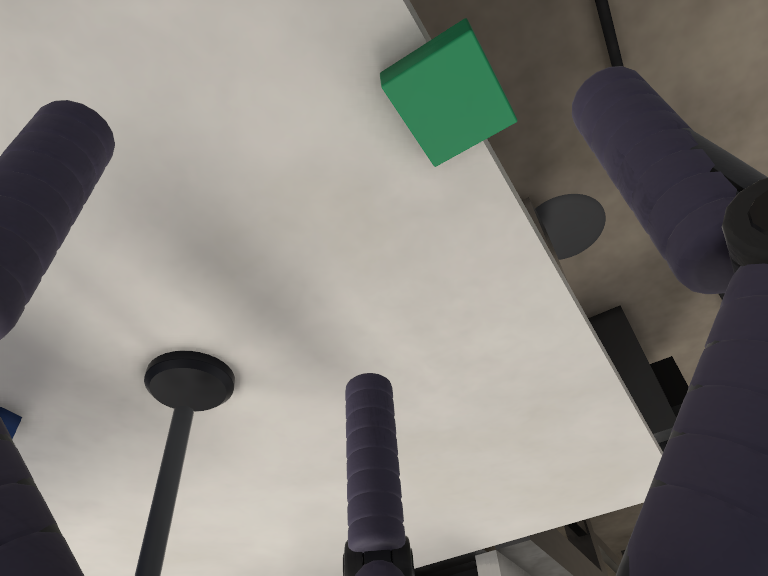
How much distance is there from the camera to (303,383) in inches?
29.66

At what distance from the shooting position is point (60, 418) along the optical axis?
2.542 feet

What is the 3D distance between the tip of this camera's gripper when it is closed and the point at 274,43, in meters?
0.37

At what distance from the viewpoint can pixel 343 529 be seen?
3.558ft

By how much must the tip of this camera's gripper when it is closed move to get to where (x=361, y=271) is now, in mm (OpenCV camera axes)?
(-18, -5, 489)

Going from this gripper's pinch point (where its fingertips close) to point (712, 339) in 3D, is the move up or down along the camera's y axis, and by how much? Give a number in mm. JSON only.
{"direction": "down", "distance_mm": 19}

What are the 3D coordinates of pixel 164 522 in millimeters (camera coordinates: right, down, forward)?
(-227, 243, 589)

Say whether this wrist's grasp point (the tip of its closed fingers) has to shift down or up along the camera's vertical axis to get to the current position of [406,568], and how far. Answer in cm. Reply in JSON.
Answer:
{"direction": "down", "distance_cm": 7.8}

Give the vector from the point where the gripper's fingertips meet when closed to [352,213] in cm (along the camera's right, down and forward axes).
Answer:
(-2.5, -6.1, 43.4)

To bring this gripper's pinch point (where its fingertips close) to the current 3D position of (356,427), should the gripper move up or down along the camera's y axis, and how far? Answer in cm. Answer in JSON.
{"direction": "down", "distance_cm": 5.1}

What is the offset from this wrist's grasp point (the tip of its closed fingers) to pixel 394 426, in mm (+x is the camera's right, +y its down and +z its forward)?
(10, 51, 27)

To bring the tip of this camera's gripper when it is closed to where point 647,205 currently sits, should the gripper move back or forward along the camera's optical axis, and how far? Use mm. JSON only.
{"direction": "back", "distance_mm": 46}

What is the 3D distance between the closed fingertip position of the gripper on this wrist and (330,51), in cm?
36.7

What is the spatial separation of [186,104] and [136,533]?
876 millimetres

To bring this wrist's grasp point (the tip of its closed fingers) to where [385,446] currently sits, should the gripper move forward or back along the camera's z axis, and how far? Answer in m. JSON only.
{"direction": "forward", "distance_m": 0.020}

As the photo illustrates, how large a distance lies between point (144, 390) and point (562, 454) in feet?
2.13

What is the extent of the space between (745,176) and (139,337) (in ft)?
2.25

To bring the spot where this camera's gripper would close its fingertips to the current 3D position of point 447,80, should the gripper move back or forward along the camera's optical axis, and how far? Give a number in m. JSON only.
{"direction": "forward", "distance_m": 0.317}

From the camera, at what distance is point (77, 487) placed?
0.91 meters

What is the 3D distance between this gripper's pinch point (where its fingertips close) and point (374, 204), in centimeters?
43.3
